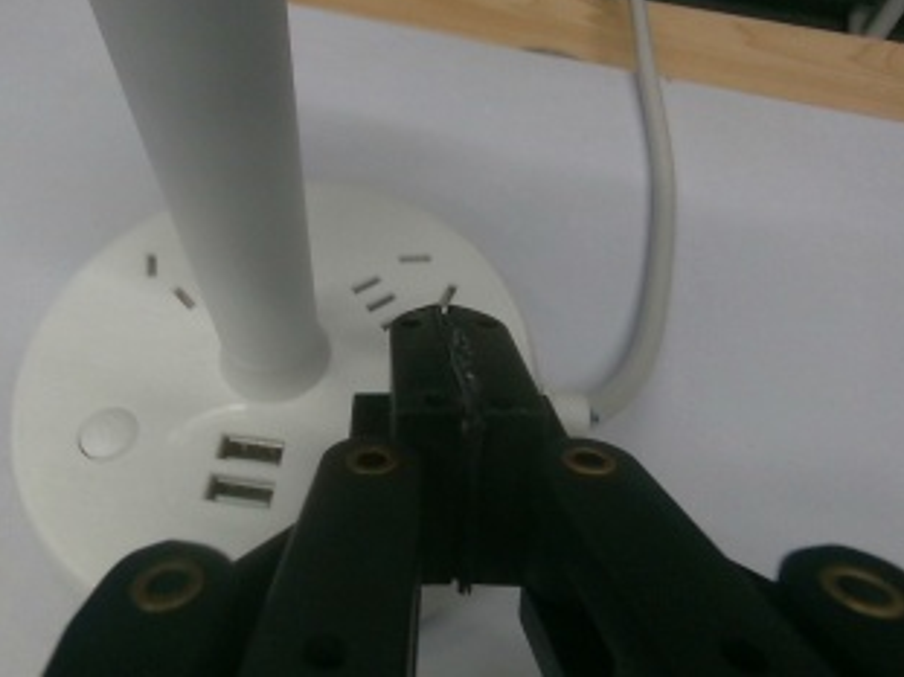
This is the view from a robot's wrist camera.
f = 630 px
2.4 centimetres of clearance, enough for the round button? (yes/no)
yes
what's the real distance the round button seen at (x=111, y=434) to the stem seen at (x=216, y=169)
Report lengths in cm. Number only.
7.1
